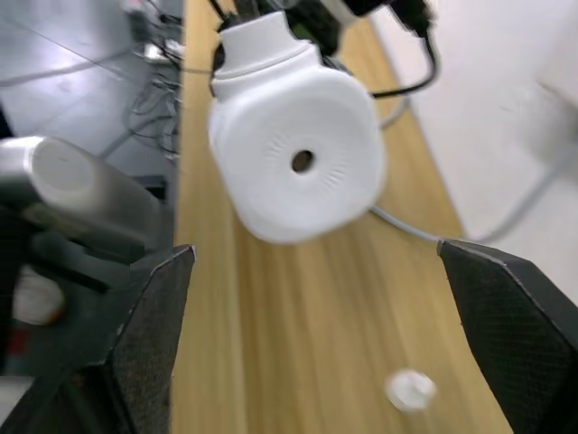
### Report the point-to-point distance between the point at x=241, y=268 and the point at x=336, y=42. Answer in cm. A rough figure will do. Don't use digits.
twenty centimetres

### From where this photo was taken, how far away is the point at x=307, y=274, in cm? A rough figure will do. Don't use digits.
thirty-two centimetres

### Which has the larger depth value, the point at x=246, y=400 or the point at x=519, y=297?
the point at x=246, y=400

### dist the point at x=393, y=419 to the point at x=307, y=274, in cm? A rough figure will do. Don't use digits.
thirteen centimetres

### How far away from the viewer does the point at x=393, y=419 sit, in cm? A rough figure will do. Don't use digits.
twenty-seven centimetres

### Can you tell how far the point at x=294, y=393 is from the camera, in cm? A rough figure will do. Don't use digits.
twenty-seven centimetres

